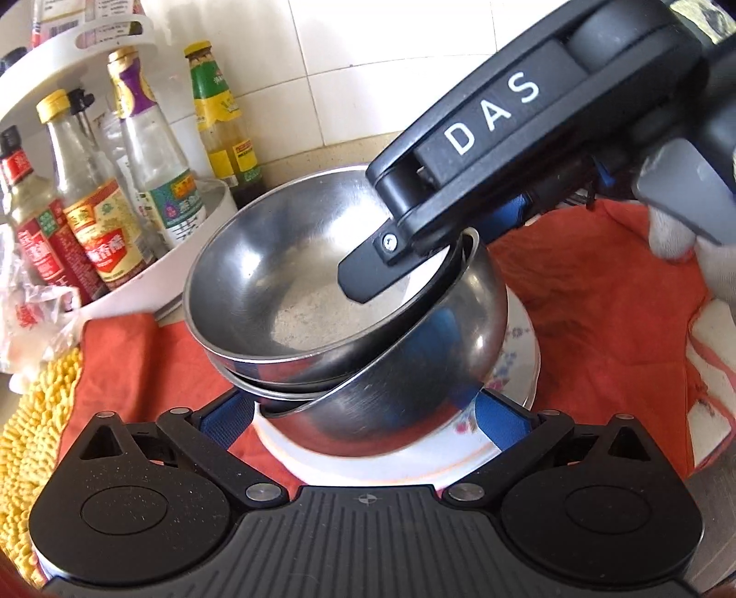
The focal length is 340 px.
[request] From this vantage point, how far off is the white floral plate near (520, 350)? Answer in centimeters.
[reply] approximately 16.6 centimeters
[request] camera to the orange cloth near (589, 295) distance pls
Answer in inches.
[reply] approximately 9.1 inches
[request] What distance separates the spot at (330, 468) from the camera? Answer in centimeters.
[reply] approximately 14.2 centimeters
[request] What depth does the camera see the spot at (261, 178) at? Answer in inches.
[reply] approximately 21.0 inches
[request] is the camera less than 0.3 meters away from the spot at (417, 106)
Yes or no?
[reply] no
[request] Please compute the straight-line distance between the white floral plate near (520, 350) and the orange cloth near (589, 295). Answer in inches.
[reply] approximately 4.7 inches
